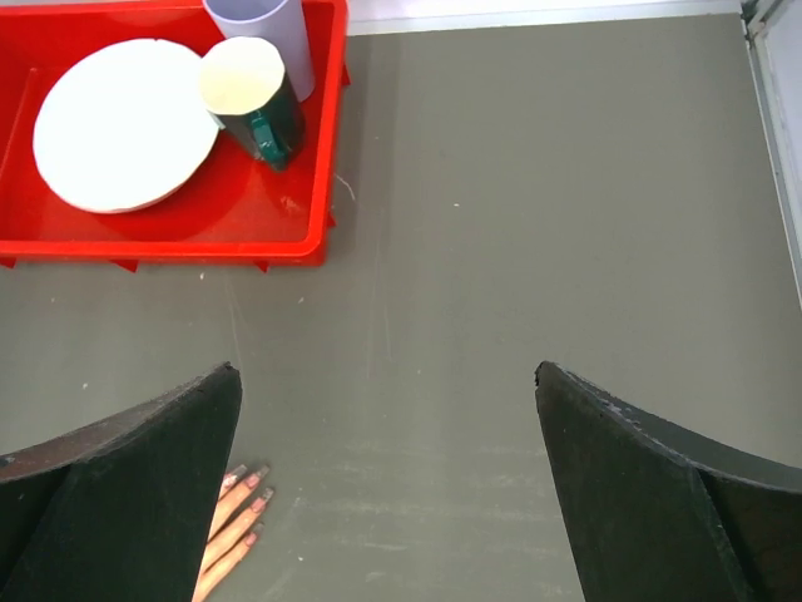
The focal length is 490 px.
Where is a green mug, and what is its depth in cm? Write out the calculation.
Pixel: (243, 80)
Edges: (225, 40), (282, 170)
Size in pixels = sqrt((282 - 225)^2 + (170 - 40)^2) = 142 px
True size: about 12.8 cm
Depth = focal length * true size / size in pixels = 490 * 12.8 / 142 = 44.2 cm
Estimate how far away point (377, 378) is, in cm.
47.2
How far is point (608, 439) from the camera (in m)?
0.098
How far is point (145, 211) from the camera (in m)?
0.542
